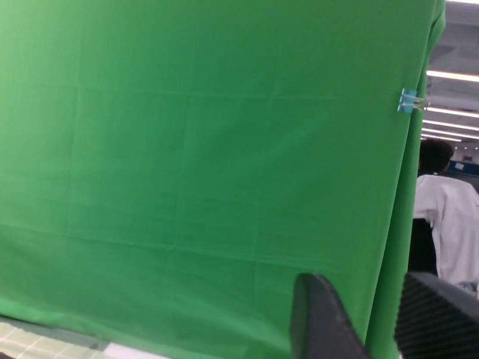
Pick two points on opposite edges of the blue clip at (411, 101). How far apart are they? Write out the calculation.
Physical size ≈ 3.4 cm
Endpoints: (409, 113), (414, 89)
Size in pixels = √((414 − 409)² + (113 − 89)²) = 25 px
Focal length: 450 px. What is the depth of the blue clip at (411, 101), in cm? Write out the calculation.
Depth = focal length × physical size / size in pixels = 450 × 3.4 / 25 = 61.2 cm
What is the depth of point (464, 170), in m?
4.244
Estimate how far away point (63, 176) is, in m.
0.788
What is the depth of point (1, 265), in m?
0.828
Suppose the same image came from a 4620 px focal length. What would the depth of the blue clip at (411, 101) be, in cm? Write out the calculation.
Depth = focal length × physical size / size in pixels = 4620 × 3.4 / 25 = 628.3 cm
